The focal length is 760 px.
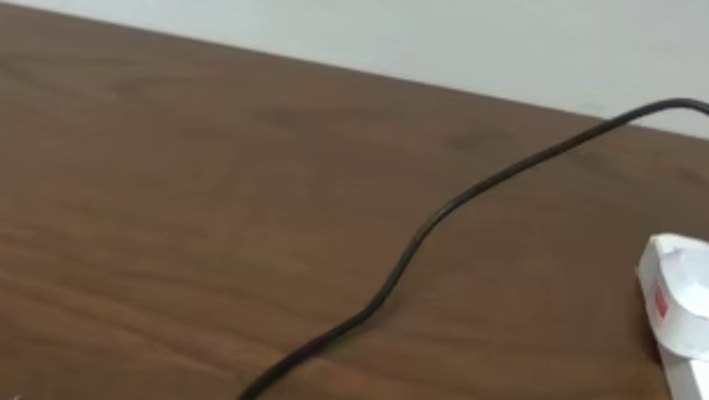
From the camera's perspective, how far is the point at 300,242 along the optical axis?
0.406 meters

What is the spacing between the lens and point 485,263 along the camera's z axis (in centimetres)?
40.3

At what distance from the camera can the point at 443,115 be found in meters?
0.555

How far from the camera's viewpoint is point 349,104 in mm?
556

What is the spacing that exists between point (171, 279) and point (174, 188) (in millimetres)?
83

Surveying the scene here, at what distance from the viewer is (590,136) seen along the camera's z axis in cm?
53.4

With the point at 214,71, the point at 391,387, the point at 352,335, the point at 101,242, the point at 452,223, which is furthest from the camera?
the point at 214,71

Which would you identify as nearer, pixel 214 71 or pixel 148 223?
pixel 148 223

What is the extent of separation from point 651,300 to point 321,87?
307mm

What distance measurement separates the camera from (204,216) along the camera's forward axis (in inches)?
16.52

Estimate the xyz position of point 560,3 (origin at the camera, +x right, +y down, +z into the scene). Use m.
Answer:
(0.157, -0.149, 0.564)

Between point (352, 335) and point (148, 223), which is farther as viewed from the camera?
point (148, 223)

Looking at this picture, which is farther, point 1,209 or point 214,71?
point 214,71

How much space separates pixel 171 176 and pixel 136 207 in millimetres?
36

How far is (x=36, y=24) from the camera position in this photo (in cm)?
62.7

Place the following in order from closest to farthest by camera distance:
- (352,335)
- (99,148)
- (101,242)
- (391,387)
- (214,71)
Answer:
1. (391,387)
2. (352,335)
3. (101,242)
4. (99,148)
5. (214,71)

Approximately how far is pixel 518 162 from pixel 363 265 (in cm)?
16.0

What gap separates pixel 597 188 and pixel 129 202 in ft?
0.941

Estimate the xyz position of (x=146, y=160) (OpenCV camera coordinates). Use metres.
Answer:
(-0.123, -0.024, 0.462)

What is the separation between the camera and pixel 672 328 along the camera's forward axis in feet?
1.102

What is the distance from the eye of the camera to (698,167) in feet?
1.720

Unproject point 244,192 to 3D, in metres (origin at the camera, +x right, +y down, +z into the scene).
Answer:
(-0.062, -0.004, 0.442)

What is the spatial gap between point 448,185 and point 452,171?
1.8 cm
